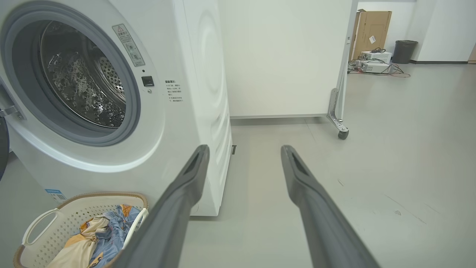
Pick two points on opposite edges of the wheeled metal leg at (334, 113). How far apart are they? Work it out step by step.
Real span ~ 25.3 cm
Edge pixels: (330, 95), (341, 139)
Apparent span = sqrt((341 - 330)**2 + (139 - 95)**2) = 45 px
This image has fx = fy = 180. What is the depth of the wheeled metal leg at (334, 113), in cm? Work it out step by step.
Depth = focal length * real span / apparent span = 180 * 25.3 / 45 = 101.2 cm
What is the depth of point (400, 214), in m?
0.575
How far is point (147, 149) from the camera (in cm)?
47.5
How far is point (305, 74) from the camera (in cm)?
95.5
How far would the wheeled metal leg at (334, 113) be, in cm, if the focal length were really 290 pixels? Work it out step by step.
Depth = focal length * real span / apparent span = 290 * 25.3 / 45 = 163.0 cm
